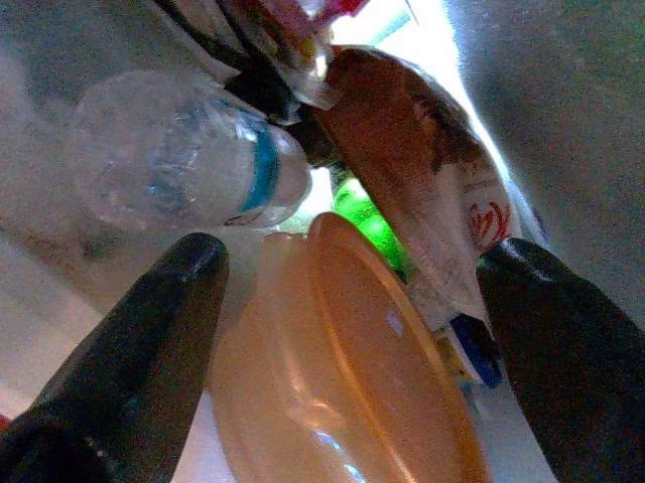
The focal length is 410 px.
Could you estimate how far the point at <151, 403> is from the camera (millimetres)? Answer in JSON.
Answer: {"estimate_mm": 61}
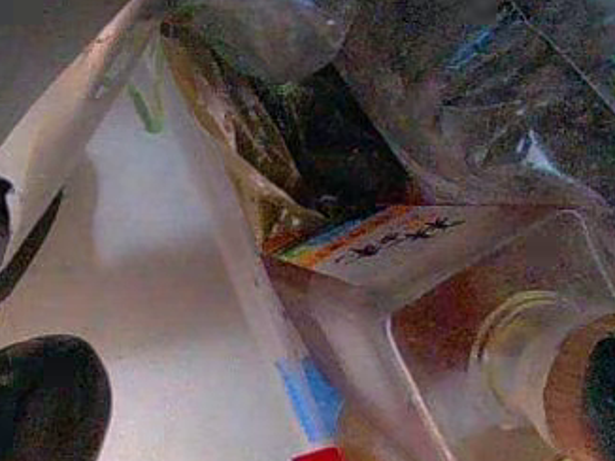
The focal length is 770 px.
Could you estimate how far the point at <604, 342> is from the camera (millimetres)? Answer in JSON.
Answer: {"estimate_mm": 100}
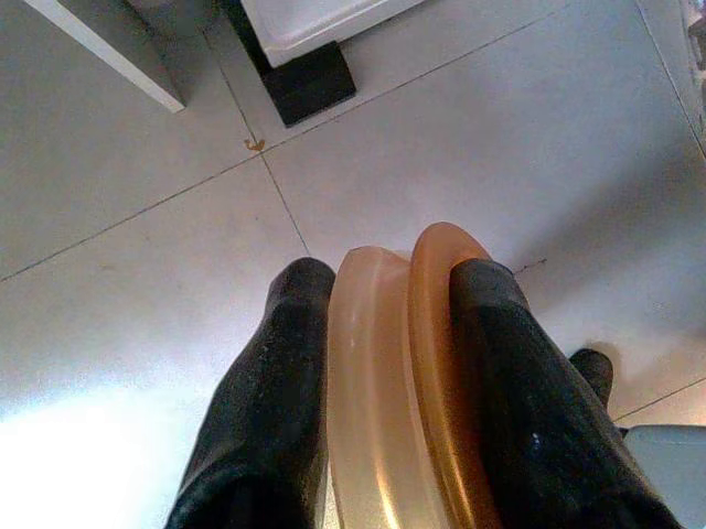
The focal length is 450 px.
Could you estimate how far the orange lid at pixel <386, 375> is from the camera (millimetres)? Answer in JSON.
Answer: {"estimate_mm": 75}
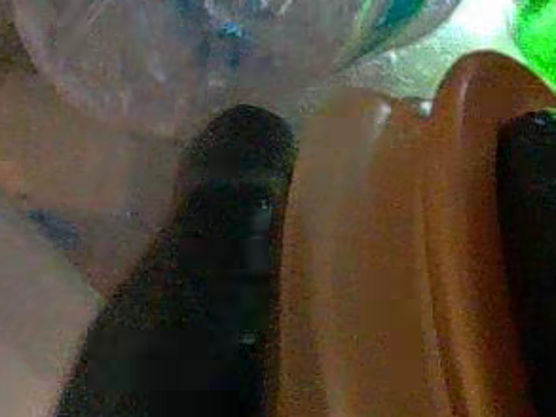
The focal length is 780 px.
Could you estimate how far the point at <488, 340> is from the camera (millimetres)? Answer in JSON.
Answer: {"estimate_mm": 71}
